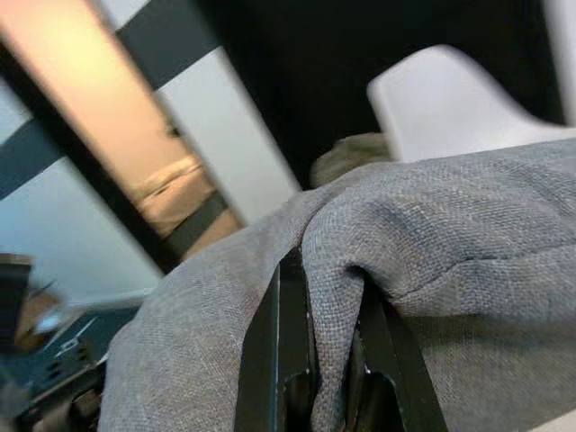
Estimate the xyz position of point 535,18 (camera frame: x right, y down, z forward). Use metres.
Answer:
(0.559, -0.436, 0.823)

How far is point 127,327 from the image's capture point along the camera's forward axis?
0.121 m

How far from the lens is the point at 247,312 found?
107 millimetres

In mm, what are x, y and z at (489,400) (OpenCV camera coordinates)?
(54, 50, 97)

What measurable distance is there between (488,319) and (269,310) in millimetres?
50

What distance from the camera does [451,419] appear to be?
95 mm

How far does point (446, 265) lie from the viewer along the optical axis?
0.256 ft

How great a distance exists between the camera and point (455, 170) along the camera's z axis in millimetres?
102

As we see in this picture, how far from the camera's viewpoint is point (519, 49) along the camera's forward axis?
86.7cm

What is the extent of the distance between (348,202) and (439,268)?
25 mm

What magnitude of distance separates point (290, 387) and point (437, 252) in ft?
0.135

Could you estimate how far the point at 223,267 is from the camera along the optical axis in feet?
0.430

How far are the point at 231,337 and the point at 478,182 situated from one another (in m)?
0.078

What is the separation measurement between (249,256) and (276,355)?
6.7cm

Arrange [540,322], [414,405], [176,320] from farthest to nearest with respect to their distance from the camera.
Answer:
[176,320] → [540,322] → [414,405]

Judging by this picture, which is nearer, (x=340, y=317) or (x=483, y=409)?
(x=340, y=317)

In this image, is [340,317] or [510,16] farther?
[510,16]

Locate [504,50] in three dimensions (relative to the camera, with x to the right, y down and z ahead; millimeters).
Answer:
(539, -401, 906)

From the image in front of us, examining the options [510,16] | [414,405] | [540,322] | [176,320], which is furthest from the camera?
[510,16]

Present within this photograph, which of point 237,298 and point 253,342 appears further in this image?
point 237,298

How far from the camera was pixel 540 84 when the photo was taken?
88.4 cm

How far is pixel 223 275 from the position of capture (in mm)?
126

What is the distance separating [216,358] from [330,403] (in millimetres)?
39
